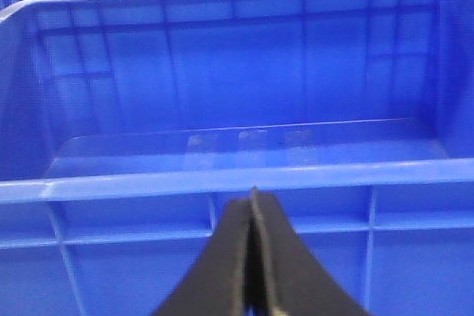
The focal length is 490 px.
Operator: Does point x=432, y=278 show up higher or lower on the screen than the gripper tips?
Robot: lower
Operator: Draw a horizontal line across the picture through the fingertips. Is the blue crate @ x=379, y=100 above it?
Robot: yes
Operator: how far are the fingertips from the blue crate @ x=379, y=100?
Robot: 43.0 centimeters
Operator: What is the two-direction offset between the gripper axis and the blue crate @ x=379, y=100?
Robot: 14.5 centimeters right / 11.4 centimeters down
